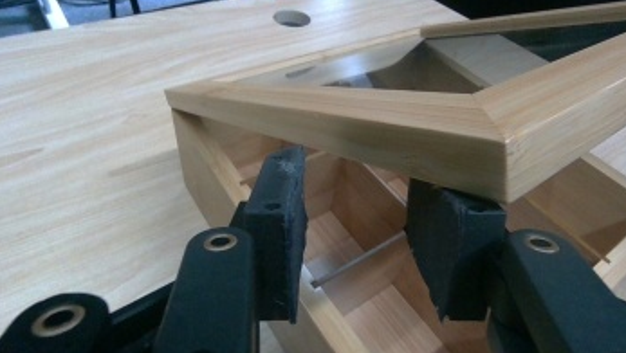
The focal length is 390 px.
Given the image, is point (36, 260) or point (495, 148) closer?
point (495, 148)

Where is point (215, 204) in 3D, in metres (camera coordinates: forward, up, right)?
(0.241, -0.017, -0.059)

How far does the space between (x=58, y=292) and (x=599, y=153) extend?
47.3 cm

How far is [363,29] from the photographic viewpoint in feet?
1.687

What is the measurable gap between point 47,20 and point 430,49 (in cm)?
172.7

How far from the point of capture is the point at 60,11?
1.577 meters

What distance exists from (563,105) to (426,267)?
1.82 inches

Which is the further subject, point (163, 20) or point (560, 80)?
point (163, 20)

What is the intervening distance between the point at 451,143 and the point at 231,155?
23.2 centimetres

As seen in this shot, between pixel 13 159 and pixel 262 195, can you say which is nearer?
pixel 262 195

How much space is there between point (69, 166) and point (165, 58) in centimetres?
16.8

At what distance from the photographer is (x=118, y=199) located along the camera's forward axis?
0.287m

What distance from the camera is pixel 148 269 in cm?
25.2

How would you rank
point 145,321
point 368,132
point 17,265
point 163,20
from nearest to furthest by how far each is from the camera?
point 145,321
point 368,132
point 17,265
point 163,20

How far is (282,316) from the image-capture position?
0.083 metres

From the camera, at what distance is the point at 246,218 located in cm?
7.7

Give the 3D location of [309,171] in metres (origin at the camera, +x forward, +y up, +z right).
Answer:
(0.241, 0.003, -0.002)

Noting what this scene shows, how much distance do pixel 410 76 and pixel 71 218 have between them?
275mm

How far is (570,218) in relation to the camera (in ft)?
0.912

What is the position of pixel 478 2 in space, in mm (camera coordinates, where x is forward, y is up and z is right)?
(1285, 585, 558)

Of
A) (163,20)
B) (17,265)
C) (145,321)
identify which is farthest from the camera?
(163,20)

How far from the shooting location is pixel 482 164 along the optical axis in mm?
75

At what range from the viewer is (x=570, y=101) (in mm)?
83
